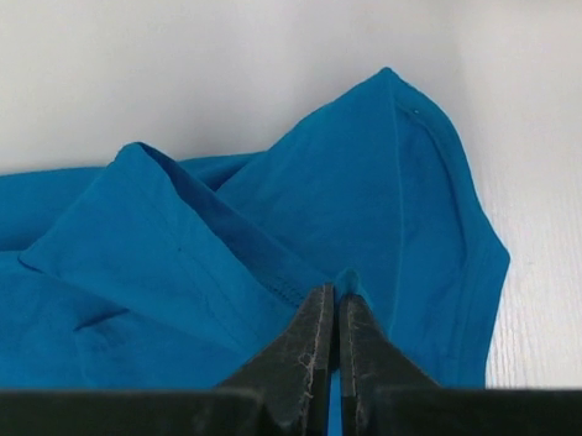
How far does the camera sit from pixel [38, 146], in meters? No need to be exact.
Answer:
Approx. 0.32 metres
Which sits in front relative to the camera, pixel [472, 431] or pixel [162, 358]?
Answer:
Pixel [472, 431]
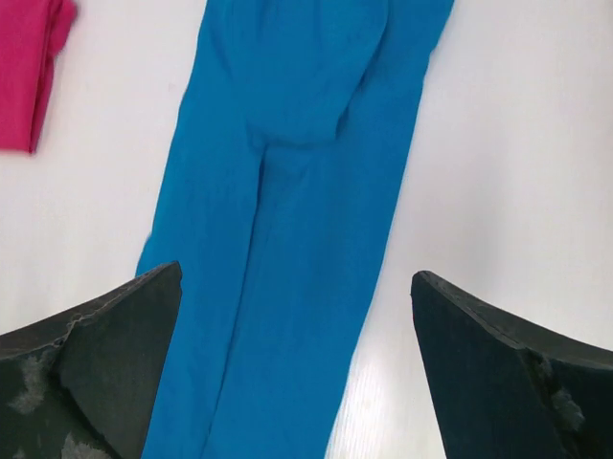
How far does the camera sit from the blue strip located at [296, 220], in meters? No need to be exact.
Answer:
Approx. 0.39 metres
